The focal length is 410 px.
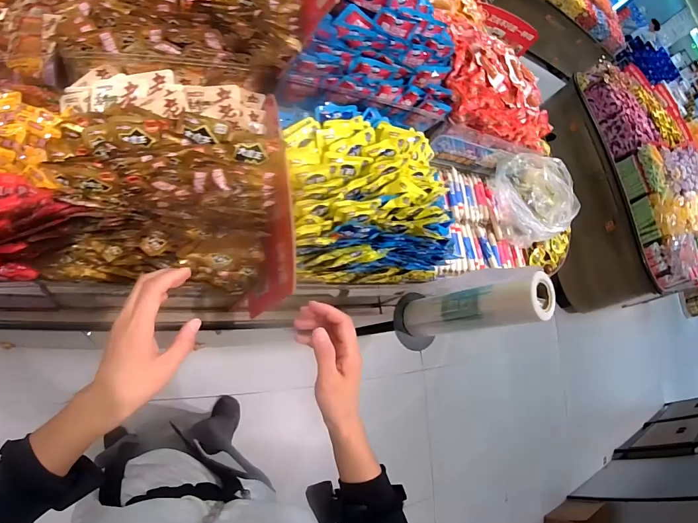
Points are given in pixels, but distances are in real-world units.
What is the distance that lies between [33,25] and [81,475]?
496 millimetres

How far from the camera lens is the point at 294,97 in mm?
549

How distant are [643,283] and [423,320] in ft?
6.704

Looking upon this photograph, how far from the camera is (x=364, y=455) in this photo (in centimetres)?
38.5

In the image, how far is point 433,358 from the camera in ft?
5.409

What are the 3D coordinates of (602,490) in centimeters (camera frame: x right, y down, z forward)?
(164.7, 137.3, 187.9)

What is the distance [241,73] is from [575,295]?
236.0 centimetres

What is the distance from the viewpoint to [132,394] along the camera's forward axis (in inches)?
11.20

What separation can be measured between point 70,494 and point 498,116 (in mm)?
814

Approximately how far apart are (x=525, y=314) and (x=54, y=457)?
1.682ft

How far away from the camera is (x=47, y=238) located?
1.170 feet

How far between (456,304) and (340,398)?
0.799ft

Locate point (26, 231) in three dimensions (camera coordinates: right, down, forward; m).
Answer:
(-0.351, -0.036, 0.345)

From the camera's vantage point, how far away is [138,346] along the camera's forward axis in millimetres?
287

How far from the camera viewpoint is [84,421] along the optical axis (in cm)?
26.6

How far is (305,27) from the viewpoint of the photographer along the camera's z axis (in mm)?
428

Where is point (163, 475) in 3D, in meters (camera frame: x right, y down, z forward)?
(-0.221, 0.268, 0.415)

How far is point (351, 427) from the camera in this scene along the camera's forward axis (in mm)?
380
